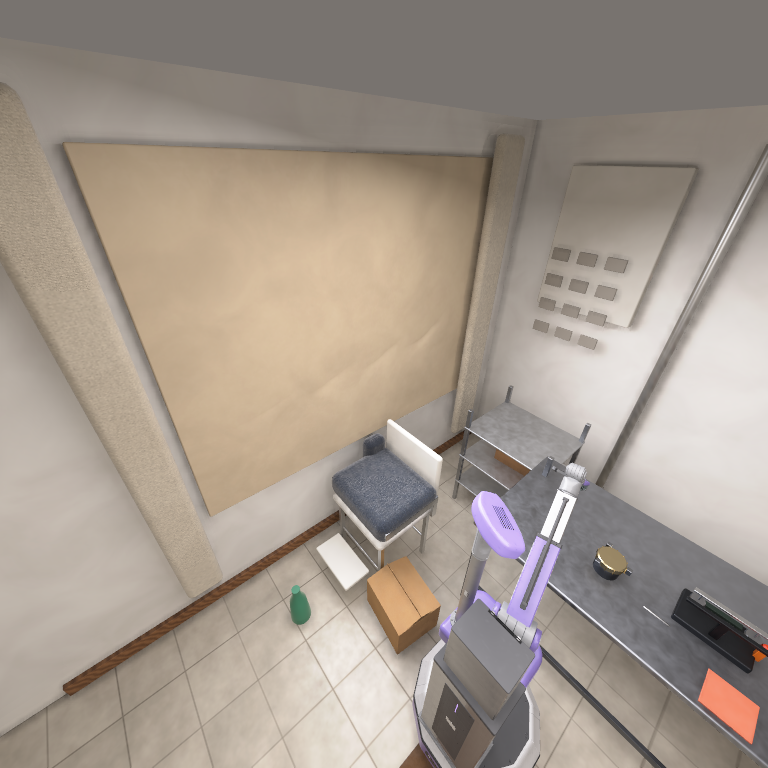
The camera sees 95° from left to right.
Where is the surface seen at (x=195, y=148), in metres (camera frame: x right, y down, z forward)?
(-0.659, -0.823, 1.216)

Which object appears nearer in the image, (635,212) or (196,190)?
(196,190)

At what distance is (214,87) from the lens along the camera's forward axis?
1209 millimetres

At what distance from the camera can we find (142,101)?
3.646 feet

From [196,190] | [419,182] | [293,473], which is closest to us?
[196,190]

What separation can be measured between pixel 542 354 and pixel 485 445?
0.893 metres

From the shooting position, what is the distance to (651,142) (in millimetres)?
1949

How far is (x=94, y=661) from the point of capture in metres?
1.904

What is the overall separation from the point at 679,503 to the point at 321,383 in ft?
8.647

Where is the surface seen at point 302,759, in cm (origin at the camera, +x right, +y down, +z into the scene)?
(-39.5, 182.1, 168.7)

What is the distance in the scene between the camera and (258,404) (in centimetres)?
183.1

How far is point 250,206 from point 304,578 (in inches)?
90.58

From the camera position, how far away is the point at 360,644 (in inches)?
82.34

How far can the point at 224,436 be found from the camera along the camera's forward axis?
1.781 meters

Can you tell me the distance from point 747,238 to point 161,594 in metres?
3.723

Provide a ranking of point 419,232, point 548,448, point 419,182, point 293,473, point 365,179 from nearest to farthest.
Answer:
1. point 365,179
2. point 419,182
3. point 419,232
4. point 293,473
5. point 548,448

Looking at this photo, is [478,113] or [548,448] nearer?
[478,113]

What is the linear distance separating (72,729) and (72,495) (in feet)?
4.370

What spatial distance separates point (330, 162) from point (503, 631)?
1935 millimetres

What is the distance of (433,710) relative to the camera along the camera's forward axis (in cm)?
146.7

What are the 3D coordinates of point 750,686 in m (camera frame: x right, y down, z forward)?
(1.389, 1.146, 1.318)

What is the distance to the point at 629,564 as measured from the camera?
5.618ft

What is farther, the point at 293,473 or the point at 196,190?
the point at 293,473
